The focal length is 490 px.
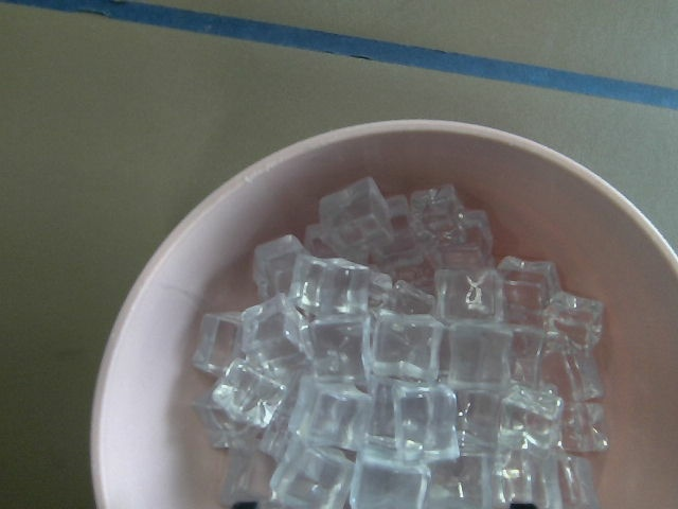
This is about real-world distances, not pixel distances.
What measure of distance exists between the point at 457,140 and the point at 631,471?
14.1 centimetres

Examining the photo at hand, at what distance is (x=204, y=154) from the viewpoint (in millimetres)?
244

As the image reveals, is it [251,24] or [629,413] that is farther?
[251,24]

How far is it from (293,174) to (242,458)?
0.412 feet

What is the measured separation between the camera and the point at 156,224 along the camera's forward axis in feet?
0.800

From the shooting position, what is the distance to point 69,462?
0.805ft

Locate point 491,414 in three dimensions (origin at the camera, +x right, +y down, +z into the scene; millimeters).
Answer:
(57, 61, 184)

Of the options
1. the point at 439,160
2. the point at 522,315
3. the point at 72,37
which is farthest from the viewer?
the point at 72,37

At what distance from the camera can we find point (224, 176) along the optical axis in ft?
0.802

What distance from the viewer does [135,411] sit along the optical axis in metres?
0.167

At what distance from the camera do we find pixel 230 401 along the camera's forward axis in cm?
19.1

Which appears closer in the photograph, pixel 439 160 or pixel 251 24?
pixel 439 160

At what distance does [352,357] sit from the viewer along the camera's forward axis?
0.189 metres

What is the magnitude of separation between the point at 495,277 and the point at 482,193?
0.113ft

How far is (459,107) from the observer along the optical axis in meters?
0.248

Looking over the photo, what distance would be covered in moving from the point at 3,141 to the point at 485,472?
26.5 centimetres

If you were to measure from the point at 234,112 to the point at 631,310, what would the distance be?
0.195 metres

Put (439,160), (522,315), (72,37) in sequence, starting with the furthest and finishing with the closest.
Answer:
1. (72,37)
2. (522,315)
3. (439,160)

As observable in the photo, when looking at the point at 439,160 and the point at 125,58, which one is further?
the point at 125,58

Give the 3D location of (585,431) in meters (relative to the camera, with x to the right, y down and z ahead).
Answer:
(0.101, 0.074, 0.202)

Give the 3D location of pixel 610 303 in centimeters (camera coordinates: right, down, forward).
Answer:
(10.5, 2.0, 19.1)

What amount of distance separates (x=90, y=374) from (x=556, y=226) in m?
0.227

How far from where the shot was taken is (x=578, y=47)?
0.822 feet
